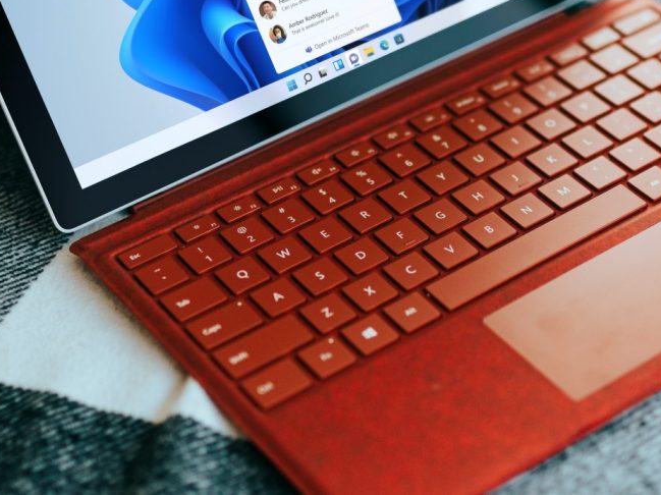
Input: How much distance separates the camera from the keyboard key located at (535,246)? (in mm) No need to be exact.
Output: 609 millimeters.
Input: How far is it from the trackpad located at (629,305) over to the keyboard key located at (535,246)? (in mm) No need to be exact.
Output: 44 millimeters.
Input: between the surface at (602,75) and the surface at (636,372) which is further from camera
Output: The surface at (602,75).
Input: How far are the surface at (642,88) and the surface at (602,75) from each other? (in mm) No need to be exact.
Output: 18 millimeters.
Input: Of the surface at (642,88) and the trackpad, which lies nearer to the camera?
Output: The trackpad.
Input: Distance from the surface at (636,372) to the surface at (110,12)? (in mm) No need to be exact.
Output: 233 millimeters.
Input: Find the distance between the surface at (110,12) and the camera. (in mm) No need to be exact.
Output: 621 millimeters.
